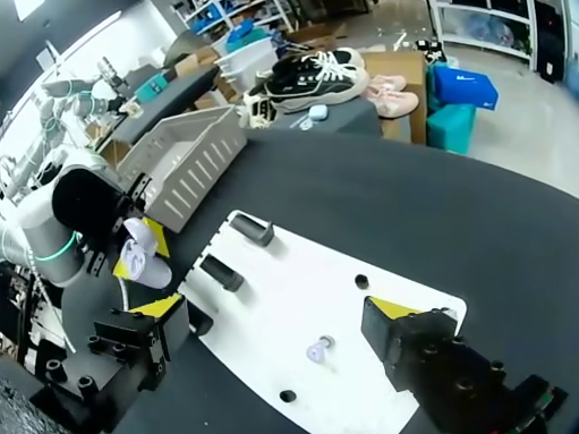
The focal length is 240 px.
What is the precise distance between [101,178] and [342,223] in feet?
0.899

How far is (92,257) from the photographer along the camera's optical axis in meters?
0.202

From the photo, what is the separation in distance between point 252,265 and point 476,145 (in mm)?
1458

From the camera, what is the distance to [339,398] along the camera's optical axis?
15.1 centimetres

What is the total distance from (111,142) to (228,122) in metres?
2.732

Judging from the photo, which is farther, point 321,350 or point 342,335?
point 342,335

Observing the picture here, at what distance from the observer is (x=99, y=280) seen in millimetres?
399

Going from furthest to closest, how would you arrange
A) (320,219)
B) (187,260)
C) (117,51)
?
(117,51)
(187,260)
(320,219)

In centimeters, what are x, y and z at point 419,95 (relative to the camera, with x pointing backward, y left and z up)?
(-76.8, -53.1, 48.1)

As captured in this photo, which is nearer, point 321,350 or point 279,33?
point 321,350

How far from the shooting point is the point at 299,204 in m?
0.295

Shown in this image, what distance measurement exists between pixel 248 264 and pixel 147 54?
5.087 m

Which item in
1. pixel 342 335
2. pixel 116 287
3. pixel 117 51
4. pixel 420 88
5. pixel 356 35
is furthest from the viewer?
pixel 117 51

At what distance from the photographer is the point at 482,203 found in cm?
19.5

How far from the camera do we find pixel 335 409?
14.5 cm

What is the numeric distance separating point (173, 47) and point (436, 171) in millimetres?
4350

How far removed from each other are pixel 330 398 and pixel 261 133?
1.412 feet

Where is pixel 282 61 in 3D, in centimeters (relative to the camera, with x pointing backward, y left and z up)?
(-63.8, 1.5, 48.8)

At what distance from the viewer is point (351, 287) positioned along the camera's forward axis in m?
0.204

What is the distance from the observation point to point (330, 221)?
0.864 ft

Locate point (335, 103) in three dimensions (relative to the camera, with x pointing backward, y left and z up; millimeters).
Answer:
(-608, -133, 316)

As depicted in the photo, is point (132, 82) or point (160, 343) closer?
point (160, 343)

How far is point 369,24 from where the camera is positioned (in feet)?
8.913
